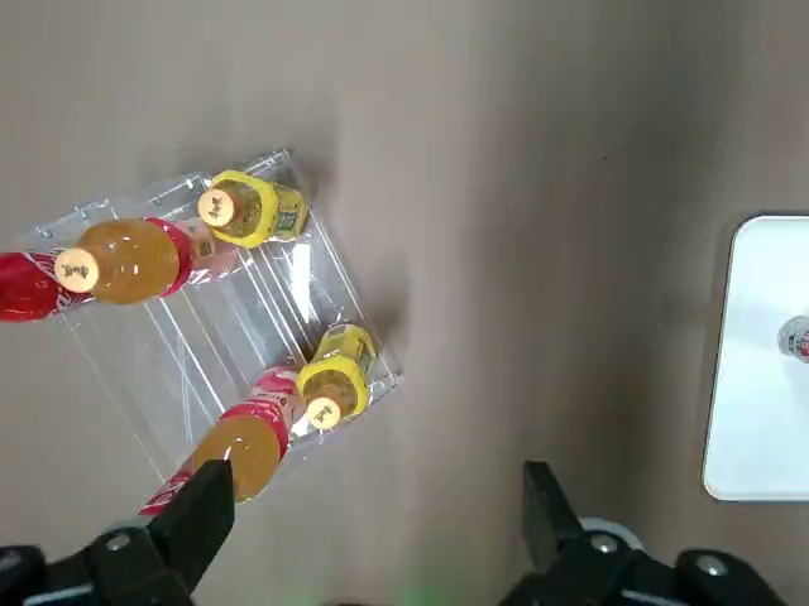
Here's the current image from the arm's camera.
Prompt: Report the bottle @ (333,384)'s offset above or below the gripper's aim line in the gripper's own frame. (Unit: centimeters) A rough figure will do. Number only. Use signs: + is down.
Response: 5

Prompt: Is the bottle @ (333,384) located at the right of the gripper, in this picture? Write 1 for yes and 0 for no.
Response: 0

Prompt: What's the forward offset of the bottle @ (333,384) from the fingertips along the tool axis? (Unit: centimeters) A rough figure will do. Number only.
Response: 28

